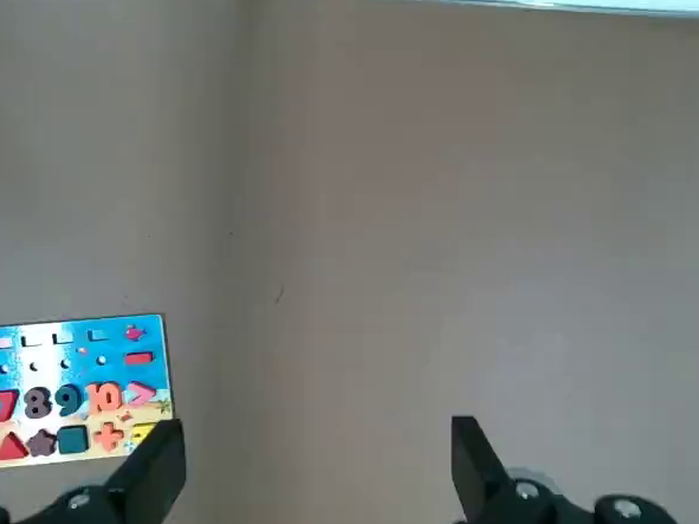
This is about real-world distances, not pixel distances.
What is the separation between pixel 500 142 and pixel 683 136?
24.5cm

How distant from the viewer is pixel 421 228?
59.1 cm

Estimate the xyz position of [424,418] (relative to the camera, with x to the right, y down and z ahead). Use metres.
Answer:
(0.098, 0.205, 0.602)

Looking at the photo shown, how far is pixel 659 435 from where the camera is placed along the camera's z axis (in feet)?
2.030

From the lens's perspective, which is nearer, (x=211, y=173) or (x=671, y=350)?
(x=211, y=173)

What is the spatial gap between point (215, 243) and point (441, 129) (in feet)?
1.057

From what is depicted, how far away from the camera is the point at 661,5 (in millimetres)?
582

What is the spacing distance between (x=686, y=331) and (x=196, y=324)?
648mm

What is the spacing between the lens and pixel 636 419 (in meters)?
0.616

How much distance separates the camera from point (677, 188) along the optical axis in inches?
23.78

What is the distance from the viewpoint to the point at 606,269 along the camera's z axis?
605 millimetres

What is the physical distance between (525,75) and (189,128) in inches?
17.08

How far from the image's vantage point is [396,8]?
57.6cm

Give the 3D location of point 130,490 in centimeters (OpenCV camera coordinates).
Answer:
(-5.1, 5.3, 10.6)

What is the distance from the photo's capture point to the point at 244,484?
1.946 ft

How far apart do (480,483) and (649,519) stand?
33 mm

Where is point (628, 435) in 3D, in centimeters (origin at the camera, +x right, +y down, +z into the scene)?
(37.7, 23.5, 61.6)

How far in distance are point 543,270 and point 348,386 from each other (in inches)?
11.70

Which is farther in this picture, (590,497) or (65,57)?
(590,497)

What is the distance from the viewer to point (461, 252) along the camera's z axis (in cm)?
59.5

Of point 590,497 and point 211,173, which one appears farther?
point 590,497
